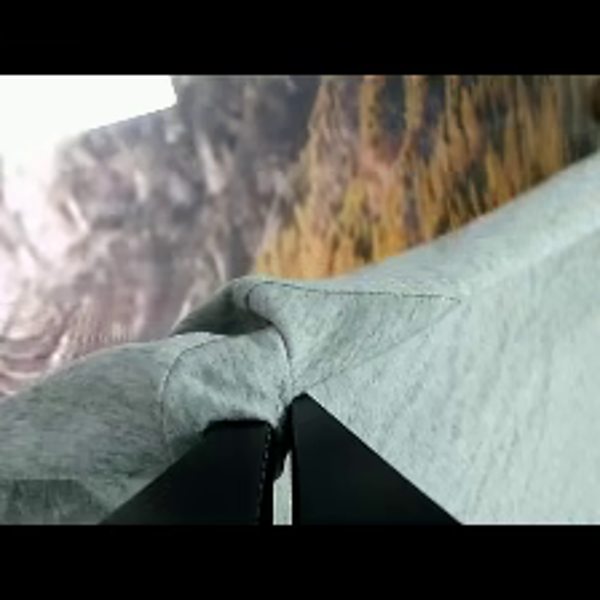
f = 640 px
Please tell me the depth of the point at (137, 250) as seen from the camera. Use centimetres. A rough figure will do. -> Around 31 centimetres
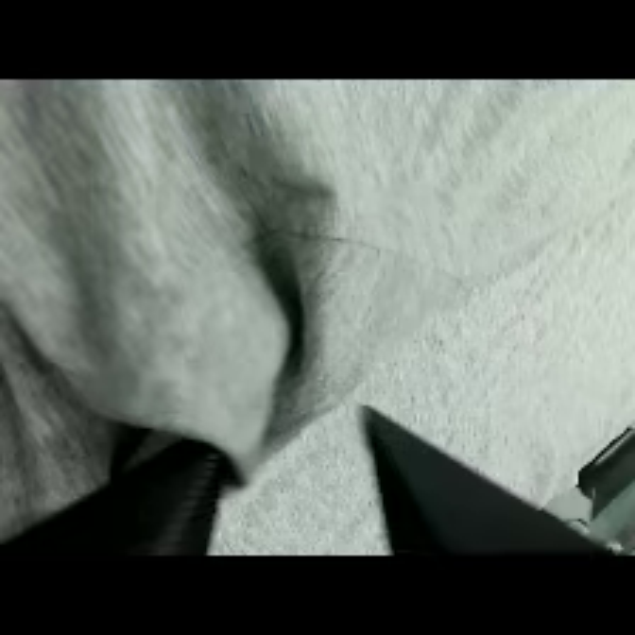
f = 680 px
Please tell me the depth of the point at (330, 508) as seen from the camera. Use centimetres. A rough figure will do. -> Around 28 centimetres
